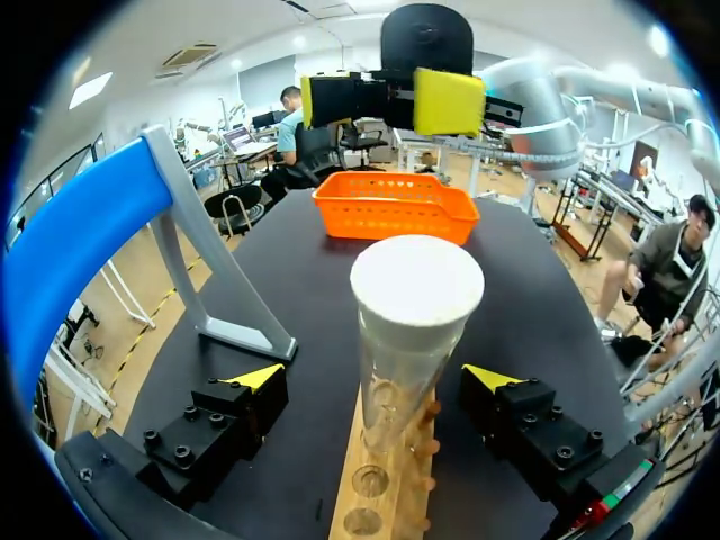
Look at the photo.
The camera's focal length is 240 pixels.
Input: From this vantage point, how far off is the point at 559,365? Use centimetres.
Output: Around 23.0 cm.
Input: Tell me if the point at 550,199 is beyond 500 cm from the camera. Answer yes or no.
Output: No.
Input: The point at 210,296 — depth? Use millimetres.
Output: Around 337 mm.
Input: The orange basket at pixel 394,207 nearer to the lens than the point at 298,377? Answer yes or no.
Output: No.
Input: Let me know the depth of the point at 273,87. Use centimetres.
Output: Around 374.4 cm.
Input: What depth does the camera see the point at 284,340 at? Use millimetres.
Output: Around 250 mm.
